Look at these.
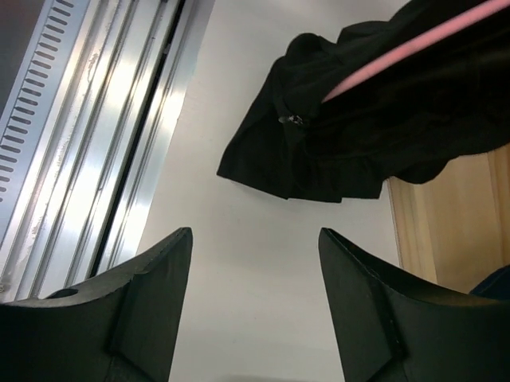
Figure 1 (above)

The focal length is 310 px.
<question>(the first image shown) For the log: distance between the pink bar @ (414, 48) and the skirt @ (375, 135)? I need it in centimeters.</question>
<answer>5.9 cm.</answer>
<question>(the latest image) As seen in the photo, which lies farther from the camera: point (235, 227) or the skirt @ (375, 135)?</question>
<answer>Point (235, 227).</answer>
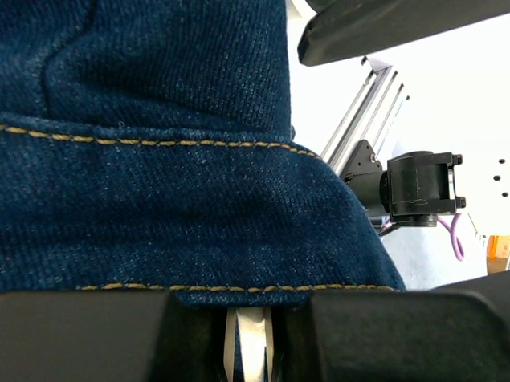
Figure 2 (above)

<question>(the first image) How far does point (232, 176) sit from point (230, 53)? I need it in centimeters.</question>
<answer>17.4 cm.</answer>
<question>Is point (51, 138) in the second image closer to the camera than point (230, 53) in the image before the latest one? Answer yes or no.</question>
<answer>Yes.</answer>
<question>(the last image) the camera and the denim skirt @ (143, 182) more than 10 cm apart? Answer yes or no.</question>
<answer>No.</answer>
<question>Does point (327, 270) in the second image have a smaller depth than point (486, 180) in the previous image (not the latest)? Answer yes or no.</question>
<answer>Yes.</answer>
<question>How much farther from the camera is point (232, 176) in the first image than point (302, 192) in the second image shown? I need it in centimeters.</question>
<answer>27.6 cm.</answer>
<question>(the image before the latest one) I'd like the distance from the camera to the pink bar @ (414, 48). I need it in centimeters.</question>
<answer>15.5 cm.</answer>
